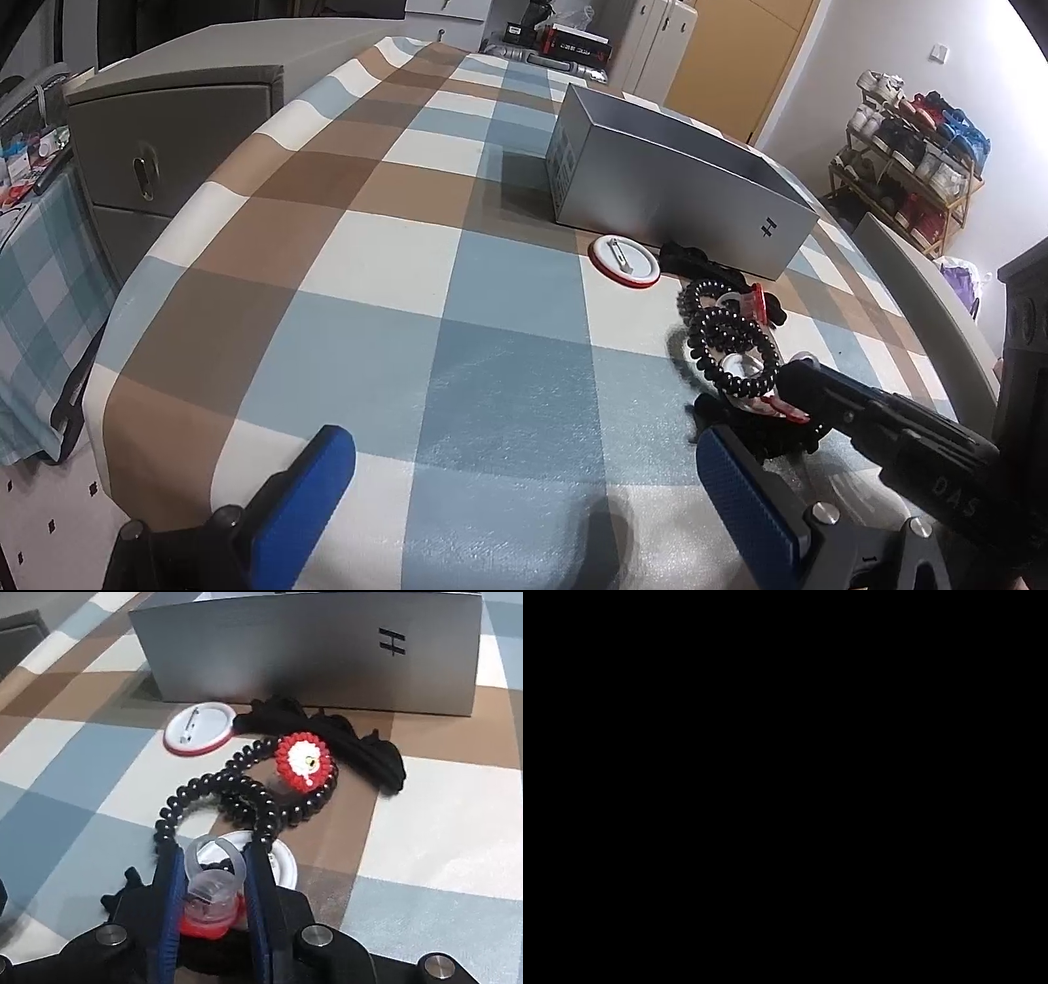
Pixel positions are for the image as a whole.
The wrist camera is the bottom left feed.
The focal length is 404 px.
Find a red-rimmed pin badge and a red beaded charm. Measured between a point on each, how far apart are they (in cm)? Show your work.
Red-rimmed pin badge: at (199, 725), depth ≈ 21.7 cm
Red beaded charm: at (303, 761), depth ≈ 14.9 cm
Difference across the image ≈ 4.5 cm
Depth difference = 21.7 − 14.9 = 6.8 cm
Distance = √(difference across the image² + depth difference²) = √(4.5² + 6.8²) = 8.2 cm
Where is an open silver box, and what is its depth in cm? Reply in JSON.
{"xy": [308, 666], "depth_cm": 19.0}
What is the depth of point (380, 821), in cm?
14.5
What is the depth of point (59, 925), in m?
0.147
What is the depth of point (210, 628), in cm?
19.7
